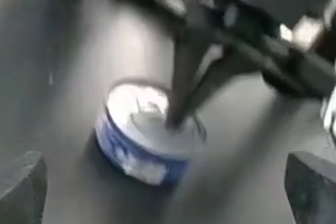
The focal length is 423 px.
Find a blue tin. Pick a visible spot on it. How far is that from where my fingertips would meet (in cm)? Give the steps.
Where the fingertips would meet: at (169, 169), depth ≈ 11.0 cm
Blue tin: at (147, 133), depth ≈ 30.9 cm
Ahead = object depth - fingertip depth = 30.9 - 11.0 = 19.9 cm
Right of the fingertips ≈ 0.3 cm
Down from the fingertips ≈ 0.9 cm
Distance = √(ahead² + right² + down²) = √(19.9² + 0.3² + 0.9²) = 19.9 cm
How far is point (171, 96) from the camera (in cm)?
32.8
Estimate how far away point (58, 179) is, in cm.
28.9
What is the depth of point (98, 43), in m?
0.446
